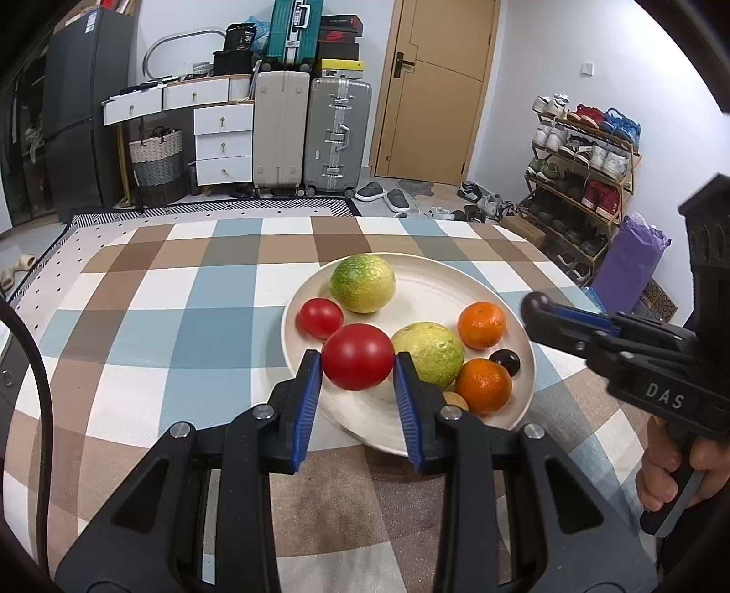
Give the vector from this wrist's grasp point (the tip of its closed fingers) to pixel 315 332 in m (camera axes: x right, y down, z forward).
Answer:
(-0.029, -0.001, 0.067)

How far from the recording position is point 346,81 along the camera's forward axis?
1.226 metres

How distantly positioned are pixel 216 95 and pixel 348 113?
738 millimetres

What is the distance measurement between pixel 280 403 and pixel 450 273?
0.738 feet

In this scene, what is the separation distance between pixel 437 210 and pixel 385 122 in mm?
1015

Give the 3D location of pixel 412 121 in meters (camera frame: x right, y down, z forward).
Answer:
(0.431, -1.279, 1.886)

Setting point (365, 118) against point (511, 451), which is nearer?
point (511, 451)

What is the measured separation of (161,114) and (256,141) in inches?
34.02

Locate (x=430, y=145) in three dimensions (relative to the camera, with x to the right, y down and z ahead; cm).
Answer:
(59.8, -114.9, 205.0)

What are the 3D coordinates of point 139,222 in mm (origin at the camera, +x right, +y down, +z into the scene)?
(-1193, -345, 1171)

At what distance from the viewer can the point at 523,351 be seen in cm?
19.8

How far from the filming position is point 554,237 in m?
1.291

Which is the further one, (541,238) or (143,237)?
(541,238)

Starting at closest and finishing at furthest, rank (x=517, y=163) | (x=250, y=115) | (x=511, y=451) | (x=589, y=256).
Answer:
(x=511, y=451) → (x=589, y=256) → (x=250, y=115) → (x=517, y=163)

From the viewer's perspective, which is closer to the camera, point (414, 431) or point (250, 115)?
point (414, 431)

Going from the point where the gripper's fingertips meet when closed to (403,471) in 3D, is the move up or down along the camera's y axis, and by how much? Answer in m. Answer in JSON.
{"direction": "down", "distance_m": 0.075}

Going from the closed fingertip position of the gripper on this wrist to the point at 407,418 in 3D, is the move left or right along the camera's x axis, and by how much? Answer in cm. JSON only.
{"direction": "right", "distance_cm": 1.7}

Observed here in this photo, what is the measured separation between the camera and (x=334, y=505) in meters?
0.118

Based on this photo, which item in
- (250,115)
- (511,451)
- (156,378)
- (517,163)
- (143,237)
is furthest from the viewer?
(517,163)

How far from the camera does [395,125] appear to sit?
189.0 centimetres

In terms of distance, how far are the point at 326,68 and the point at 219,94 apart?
0.611 meters

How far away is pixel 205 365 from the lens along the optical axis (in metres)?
0.176

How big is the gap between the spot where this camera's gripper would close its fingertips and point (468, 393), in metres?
0.081

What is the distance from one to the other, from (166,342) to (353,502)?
0.587ft

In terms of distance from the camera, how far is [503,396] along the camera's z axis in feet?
0.495

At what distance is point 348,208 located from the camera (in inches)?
60.72

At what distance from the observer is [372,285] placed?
209 mm
